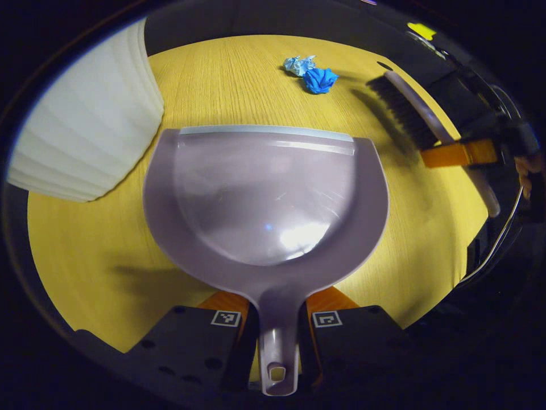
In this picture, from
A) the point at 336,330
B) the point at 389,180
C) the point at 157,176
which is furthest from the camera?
the point at 389,180

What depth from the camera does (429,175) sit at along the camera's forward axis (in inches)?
8.01

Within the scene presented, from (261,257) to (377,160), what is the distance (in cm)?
14.2

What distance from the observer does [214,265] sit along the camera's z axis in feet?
0.40

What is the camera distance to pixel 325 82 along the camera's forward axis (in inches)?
6.78

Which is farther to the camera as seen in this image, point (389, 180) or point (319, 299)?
point (389, 180)

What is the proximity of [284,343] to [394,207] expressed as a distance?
19.5 centimetres

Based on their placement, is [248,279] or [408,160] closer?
[248,279]

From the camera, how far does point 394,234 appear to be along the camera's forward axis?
6.91 inches

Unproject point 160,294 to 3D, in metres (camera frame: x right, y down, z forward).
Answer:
(-0.108, 0.096, 0.130)

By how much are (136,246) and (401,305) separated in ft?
1.05

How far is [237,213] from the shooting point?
5.79 inches

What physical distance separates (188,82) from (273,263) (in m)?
0.28

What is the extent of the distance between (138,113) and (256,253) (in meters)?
0.17

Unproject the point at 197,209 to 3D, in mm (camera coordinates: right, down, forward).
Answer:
(-64, 4, 144)

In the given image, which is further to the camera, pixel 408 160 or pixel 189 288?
pixel 408 160

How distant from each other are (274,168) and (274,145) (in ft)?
0.08

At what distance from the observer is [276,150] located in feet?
0.52

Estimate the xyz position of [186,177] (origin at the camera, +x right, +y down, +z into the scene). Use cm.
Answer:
(-7.7, -2.8, 14.7)

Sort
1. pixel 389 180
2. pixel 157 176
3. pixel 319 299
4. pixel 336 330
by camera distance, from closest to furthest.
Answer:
pixel 336 330
pixel 319 299
pixel 157 176
pixel 389 180

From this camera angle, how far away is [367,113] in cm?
20.8

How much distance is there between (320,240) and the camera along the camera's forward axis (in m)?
0.15

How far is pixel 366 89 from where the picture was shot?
0.22 metres
